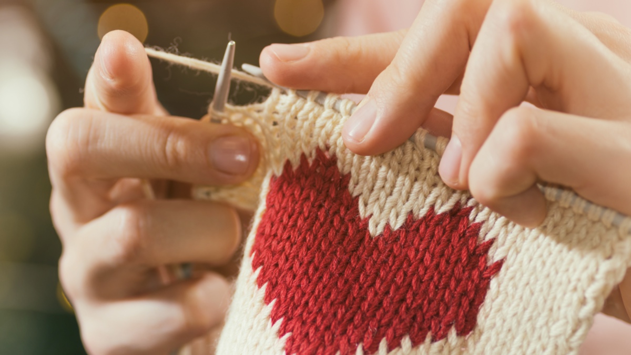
Would the knitting needle at (322, 97) be more than 74 millimetres from the camera in this shot? Reply YES or NO.
Answer:
YES
From where this photo was taken, how far away is the spot at (339, 107)? Use a full sentence.
Answer:
Seen from the camera, the spot at (339, 107) lies at a depth of 131 millimetres.
What's the distance from my viewpoint to the spot at (620, 160)? Use a full sentence.
Answer:
The distance between the lens and the spot at (620, 160) is 99 millimetres.
At what distance from the camera does the spot at (615, 239) appear? Use a full sentence.
Answer:
Along the camera's viewing axis, the spot at (615, 239) is 107 millimetres out.
Distance, the spot at (349, 284) to the knitting needle at (322, 97)? Use a full sentence.
Answer:
From the spot at (349, 284) to the knitting needle at (322, 97) it is 49 millimetres.
How far away does the spot at (349, 284) sit from the point where this was shot? Use a full sentence.
Answer:
Relative to the camera, the spot at (349, 284) sits at a depth of 130 millimetres.
